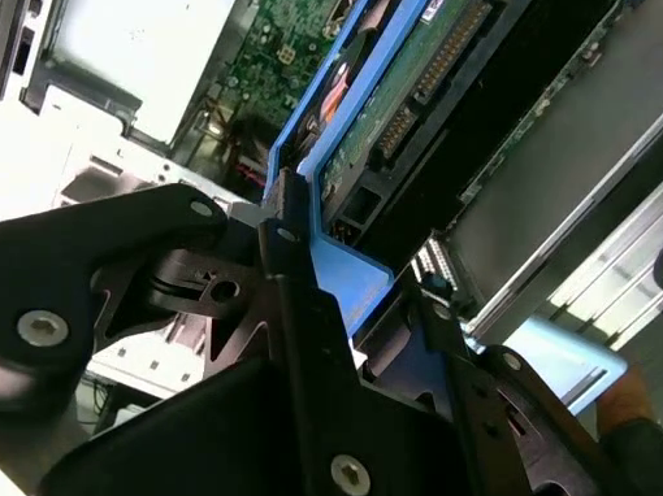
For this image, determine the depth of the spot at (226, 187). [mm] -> approx. 306 mm
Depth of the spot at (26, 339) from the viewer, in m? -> approx. 0.064 m
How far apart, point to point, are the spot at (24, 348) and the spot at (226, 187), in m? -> approx. 0.249 m
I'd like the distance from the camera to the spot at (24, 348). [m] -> approx. 0.063 m
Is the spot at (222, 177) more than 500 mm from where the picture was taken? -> nope
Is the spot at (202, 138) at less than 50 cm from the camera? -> yep
